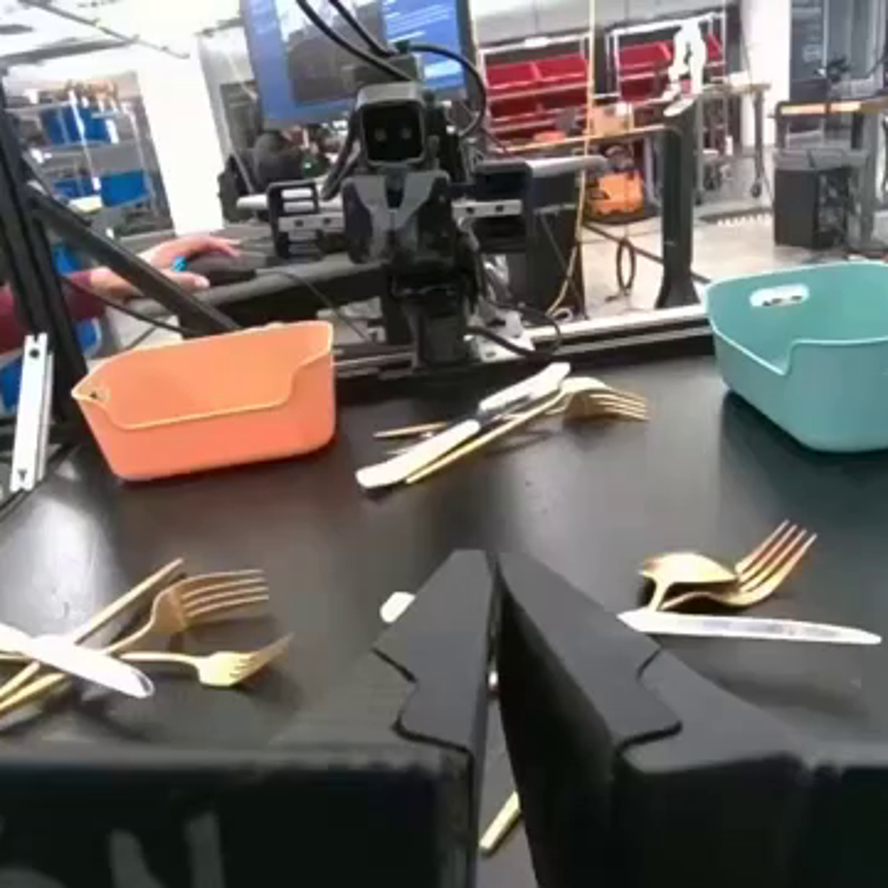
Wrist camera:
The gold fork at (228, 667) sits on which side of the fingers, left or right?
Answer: left
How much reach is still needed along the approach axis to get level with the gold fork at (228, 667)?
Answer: 0.214m
